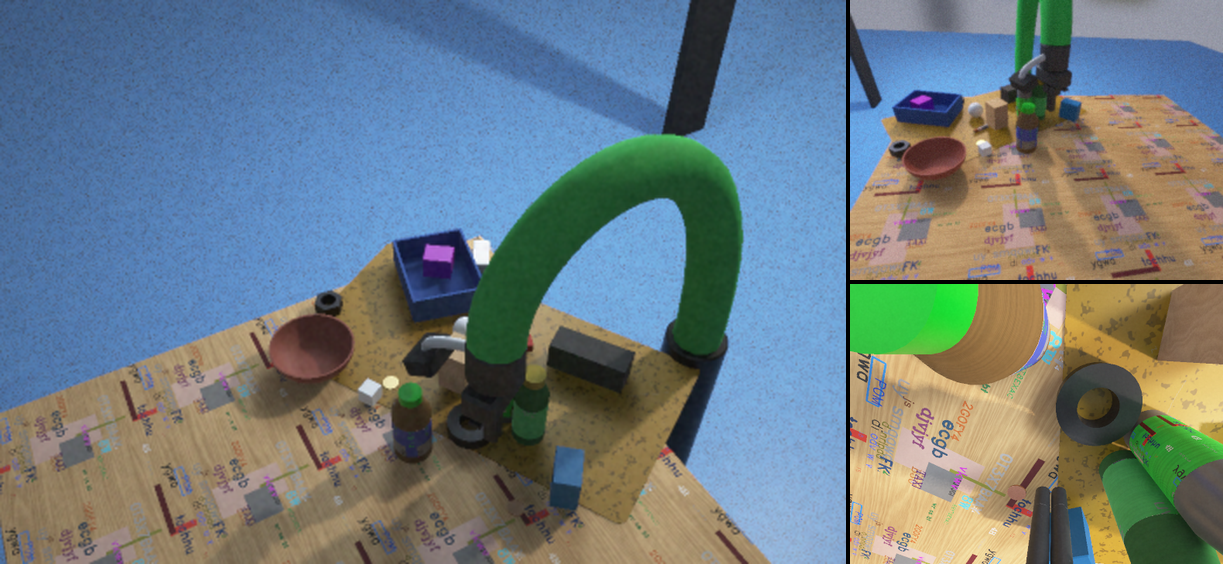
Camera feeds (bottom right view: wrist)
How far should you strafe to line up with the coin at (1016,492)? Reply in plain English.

The arm's lateral step to align the jaws with the coin at (1016,492) is 0.039m left.

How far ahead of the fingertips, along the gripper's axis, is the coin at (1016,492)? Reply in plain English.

Moving straight along its axis, the tool tip reaches the level of the coin at (1016,492) after 0.064m.

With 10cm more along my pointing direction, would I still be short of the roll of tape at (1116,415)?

No.

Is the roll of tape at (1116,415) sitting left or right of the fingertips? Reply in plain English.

In this image, the roll of tape at (1116,415) sits on the gripper's right.

